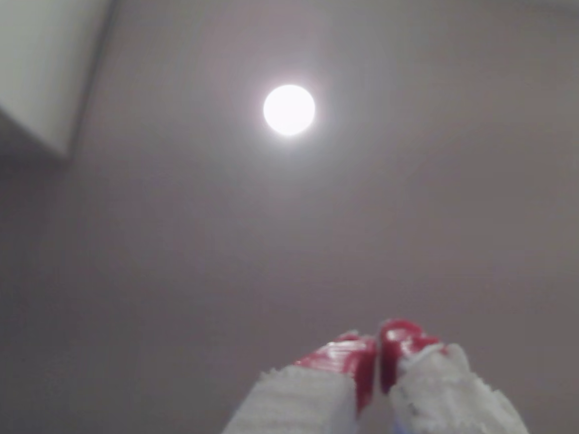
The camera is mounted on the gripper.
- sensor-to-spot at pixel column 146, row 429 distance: 63 cm.
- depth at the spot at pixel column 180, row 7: 70 cm.
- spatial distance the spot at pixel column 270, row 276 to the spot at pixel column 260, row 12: 31 cm.
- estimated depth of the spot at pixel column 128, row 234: 66 cm.
